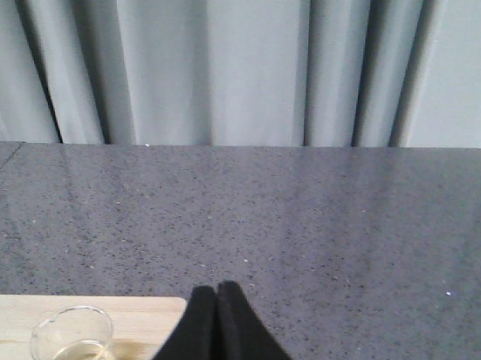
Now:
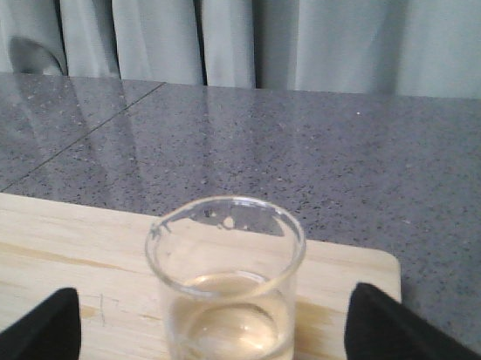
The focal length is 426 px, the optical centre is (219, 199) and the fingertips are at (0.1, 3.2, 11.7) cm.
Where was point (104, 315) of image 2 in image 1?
out of view
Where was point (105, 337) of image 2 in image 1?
out of view
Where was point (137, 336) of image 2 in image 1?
out of view
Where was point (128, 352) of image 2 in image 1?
out of view
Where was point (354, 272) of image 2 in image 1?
[161, 315]
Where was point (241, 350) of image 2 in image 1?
out of view
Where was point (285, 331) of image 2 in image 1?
out of view
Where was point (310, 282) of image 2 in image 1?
[136, 328]
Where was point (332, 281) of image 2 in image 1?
[148, 324]
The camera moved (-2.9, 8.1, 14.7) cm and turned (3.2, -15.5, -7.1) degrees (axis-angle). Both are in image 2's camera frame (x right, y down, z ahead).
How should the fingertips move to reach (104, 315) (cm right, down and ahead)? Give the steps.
In image 1: out of view, so can't triangulate
Depth by eye ≈ 18.6 cm
Right of the camera = (x - centre x) · depth / focal length = (104 - 219) · 18.6 / 426 = -5.0 cm
Down from the camera = (y - centre y) · depth / focal length = (315 - 199) · 18.6 / 426 = 5.1 cm
From the fingertips = (right, down, depth) - fingertips = (-5.0, 5.1, 18.6) - (0.1, 3.2, 11.7) = (-5.1, 1.9, 6.9) cm
Would closing now pinch that exact spot? no
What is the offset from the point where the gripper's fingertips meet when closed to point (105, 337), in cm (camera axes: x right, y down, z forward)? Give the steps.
In image 1: out of view, so can't triangulate
Depth by eye ≈ 17.5 cm
Right of the camera = (x - centre x) · depth / focal length = (105 - 219) · 17.5 / 426 = -4.7 cm
Down from the camera = (y - centre y) · depth / focal length = (337 - 199) · 17.5 / 426 = 5.7 cm
From the fingertips = (right, down, depth) - fingertips = (-4.7, 5.7, 17.5) - (0.1, 3.2, 11.7) = (-4.8, 2.5, 5.8) cm
Would closing now pinch that exact spot? no
